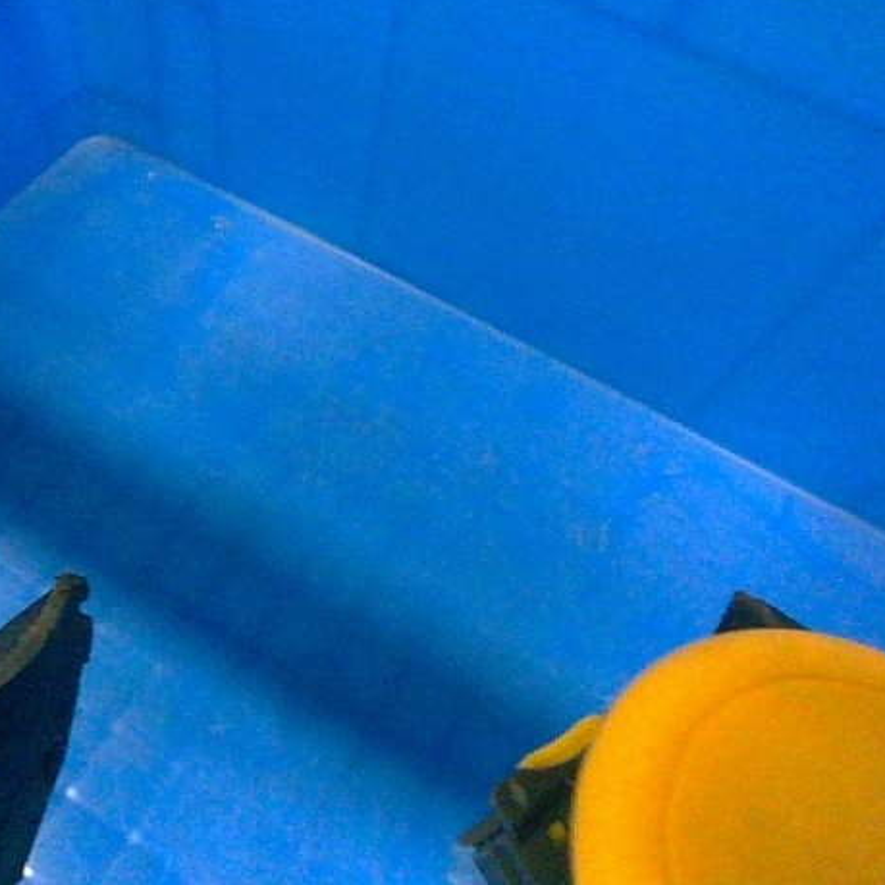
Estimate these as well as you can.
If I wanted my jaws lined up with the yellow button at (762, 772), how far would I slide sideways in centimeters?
Right: 2.8 centimetres.
